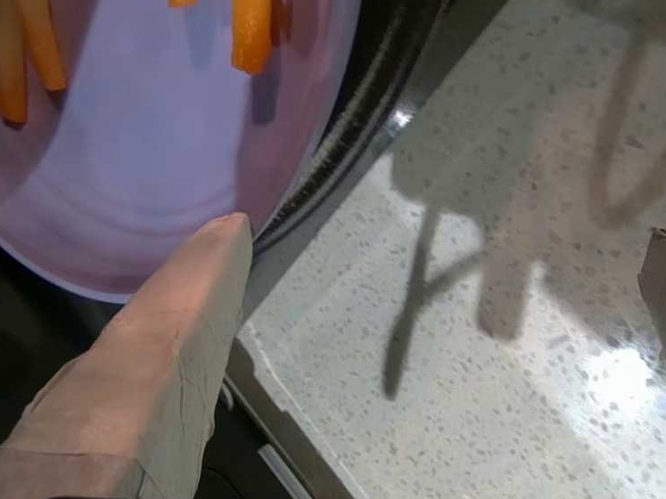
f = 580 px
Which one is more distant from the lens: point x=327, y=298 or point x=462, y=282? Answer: point x=327, y=298
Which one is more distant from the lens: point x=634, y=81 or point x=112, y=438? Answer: point x=634, y=81
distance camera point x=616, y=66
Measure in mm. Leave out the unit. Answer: 152
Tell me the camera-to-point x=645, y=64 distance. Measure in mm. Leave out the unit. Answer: 148
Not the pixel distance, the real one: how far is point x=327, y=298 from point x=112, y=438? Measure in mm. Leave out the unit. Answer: 166
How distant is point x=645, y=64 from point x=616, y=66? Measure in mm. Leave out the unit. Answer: 7
